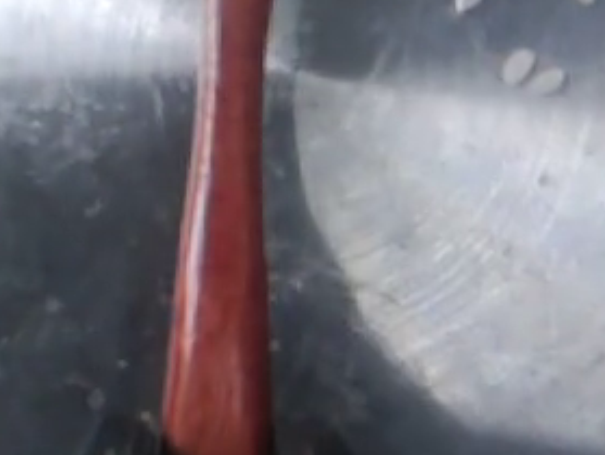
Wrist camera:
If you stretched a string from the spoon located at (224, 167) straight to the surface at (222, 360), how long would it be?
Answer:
21 mm
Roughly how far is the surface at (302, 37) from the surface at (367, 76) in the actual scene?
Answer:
10 mm
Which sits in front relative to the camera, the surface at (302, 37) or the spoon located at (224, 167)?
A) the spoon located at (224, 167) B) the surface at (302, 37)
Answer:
A
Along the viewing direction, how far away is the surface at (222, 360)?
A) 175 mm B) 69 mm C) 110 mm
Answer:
C
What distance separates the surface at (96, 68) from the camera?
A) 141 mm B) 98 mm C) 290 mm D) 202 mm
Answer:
A
